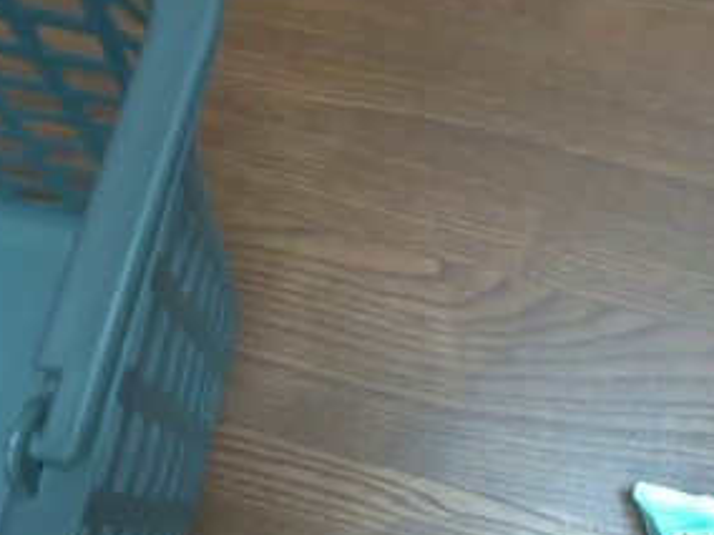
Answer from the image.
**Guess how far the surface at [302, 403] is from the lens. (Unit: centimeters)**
Looks like 45.4 centimeters.

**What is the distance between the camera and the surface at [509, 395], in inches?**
It's 17.6 inches away.

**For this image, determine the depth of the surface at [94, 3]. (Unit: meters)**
The surface at [94, 3] sits about 0.287 meters away.

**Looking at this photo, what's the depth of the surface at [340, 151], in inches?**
It's about 19.9 inches away.

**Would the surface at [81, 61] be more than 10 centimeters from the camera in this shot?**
yes

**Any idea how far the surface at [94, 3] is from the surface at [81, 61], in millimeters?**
Around 39 millimeters.

